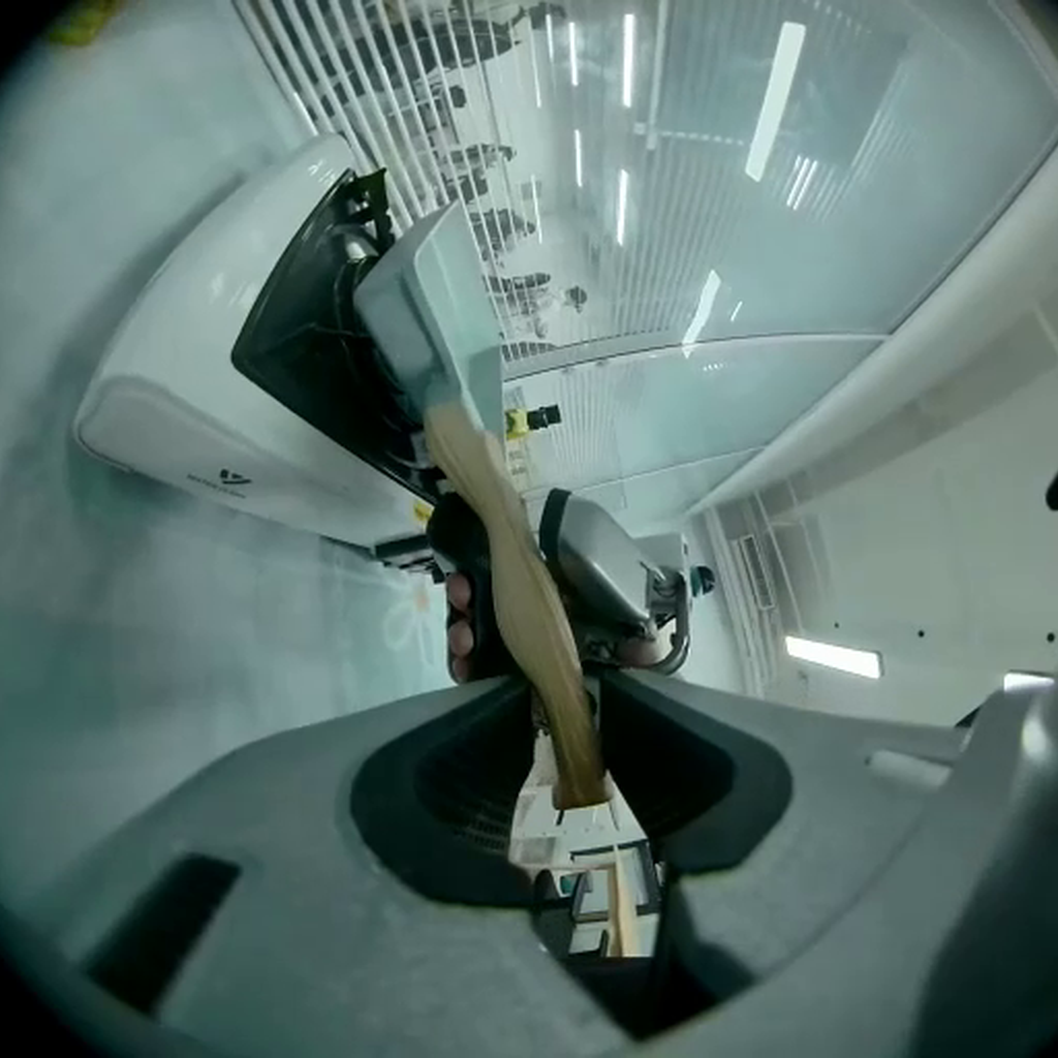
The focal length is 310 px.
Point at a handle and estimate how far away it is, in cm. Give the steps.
Position in the image: (532, 618)
Opposite edges: (495, 611), (556, 589)
Apparent span = √((556 − 495)² + (611 − 589)²) = 65 px
Real span ≈ 2.1 cm
Depth = focal length × real span / apparent span = 310 × 2.1 / 65 = 10.0 cm
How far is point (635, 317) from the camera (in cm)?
66.5
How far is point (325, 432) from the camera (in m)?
0.113
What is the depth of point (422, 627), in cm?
28.6
